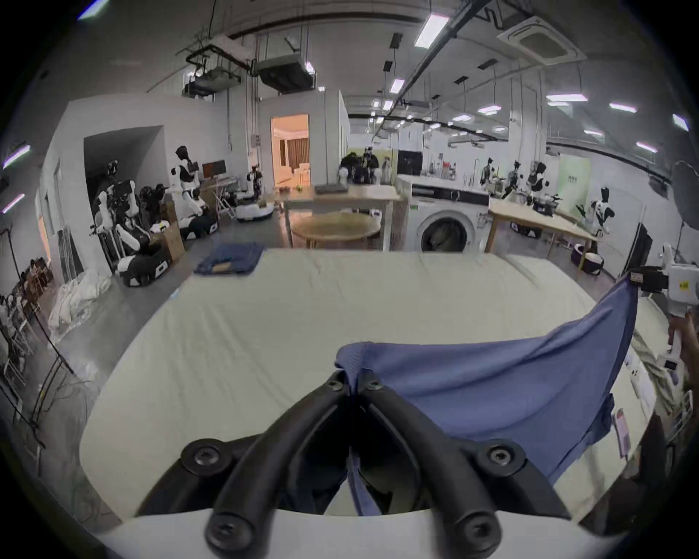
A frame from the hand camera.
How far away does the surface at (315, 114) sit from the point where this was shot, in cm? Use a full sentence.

The range from the camera to the surface at (315, 114) is 446.0 cm.

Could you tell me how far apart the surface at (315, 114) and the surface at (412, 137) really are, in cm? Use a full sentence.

The vector from the surface at (315, 114) to the surface at (412, 137) has a length of 363.9 cm.

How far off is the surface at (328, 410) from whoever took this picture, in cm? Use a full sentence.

In this image, the depth of the surface at (328, 410) is roughly 7.5 cm.

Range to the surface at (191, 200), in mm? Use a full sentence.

Seen from the camera, the surface at (191, 200) lies at a depth of 2484 mm.

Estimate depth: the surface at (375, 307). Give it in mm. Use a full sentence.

Seen from the camera, the surface at (375, 307) lies at a depth of 594 mm.

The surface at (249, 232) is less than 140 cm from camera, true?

no

